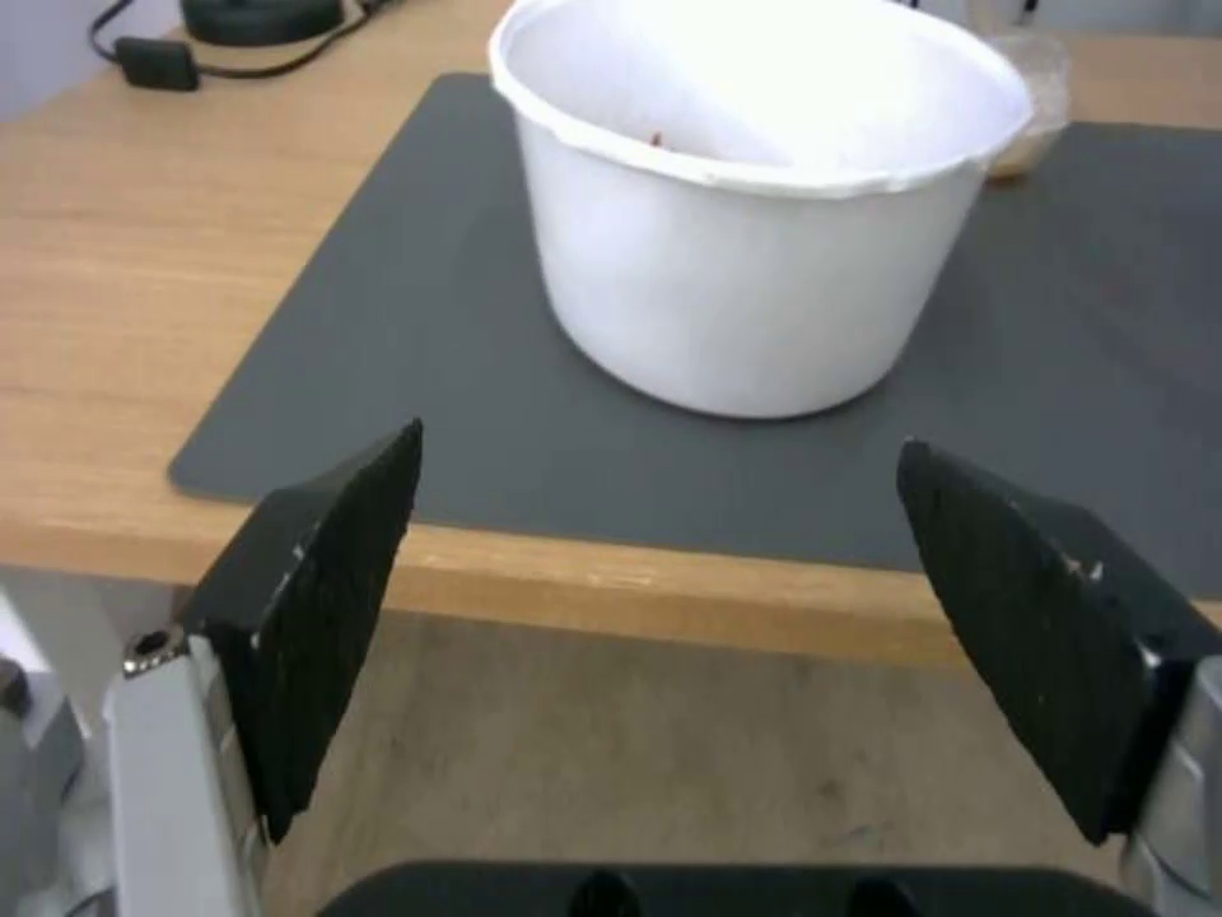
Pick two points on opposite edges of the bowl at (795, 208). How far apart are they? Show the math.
Physical size ≈ 17.2 cm
Opposite edges: (531, 208), (968, 208)
Size in pixels = 968 − 531 = 437 px
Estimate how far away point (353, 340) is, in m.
0.294
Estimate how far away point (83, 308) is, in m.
0.301
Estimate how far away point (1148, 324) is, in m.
0.325
